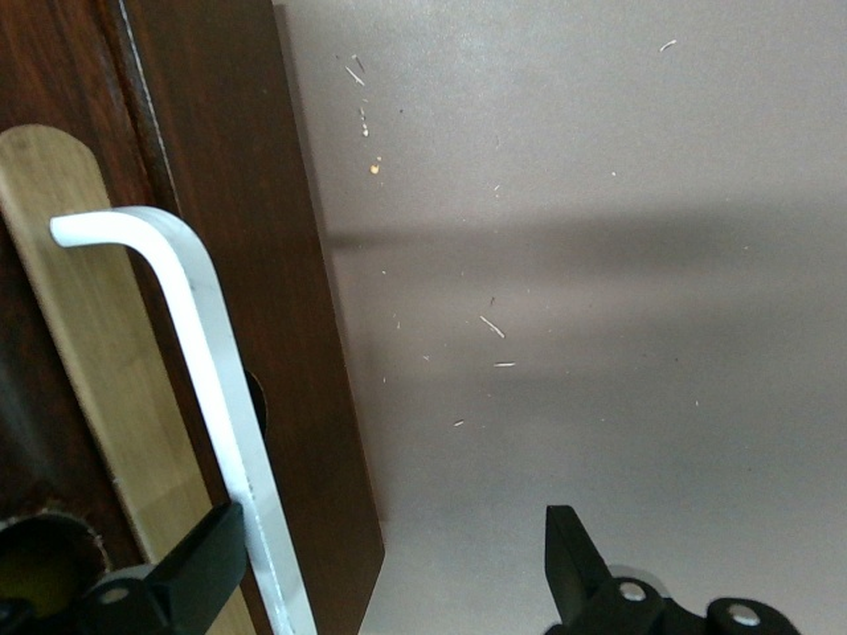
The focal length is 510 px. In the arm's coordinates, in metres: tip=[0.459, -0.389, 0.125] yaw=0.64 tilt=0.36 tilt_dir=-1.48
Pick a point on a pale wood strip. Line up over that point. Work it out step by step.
Pale wood strip: at (78, 344)
Spot straight below the gripper: (455, 343)
Offset right in the picture: about -0.072 m
Offset up in the picture: about 0.069 m
Picture right, in the arm's axes = (cos(yaw), sin(yaw)) = (cos(0.64), sin(0.64)) = (0.802, 0.597)
Picture up, in the arm's axes = (-sin(yaw), cos(yaw)) = (-0.597, 0.802)
Move = offset right * picture right + offset up * picture up = -0.072 * (0.802, 0.597) + 0.069 * (-0.597, 0.802) = (-0.099, 0.012) m
Target = tip + move = (0.459, -0.389) + (-0.099, 0.012) = (0.360, -0.377) m
Length of the move = sqrt((-0.099)^2 + 0.012^2) = 0.100 m
Lined up to begin with (within 0.02 m)? 0.100 >= 0.02, so no
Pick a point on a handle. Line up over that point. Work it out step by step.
Handle: at (212, 348)
Spot straight below the gripper: (455, 343)
Offset right in the picture: about -0.040 m
Offset up in the picture: about 0.066 m
Picture right, in the arm's axes = (cos(yaw), sin(yaw)) = (cos(0.64), sin(0.64)) = (0.802, 0.597)
Picture up, in the arm's axes = (-sin(yaw), cos(yaw)) = (-0.597, 0.802)
Move = offset right * picture right + offset up * picture up = -0.040 * (0.802, 0.597) + 0.066 * (-0.597, 0.802) = (-0.071, 0.029) m
Target = tip + move = (0.459, -0.389) + (-0.071, 0.029) = (0.388, -0.360) m
Length of the move = sqrt((-0.071)^2 + 0.029^2) = 0.077 m
Lined up to begin with (within 0.02 m)? 0.077 >= 0.02, so no
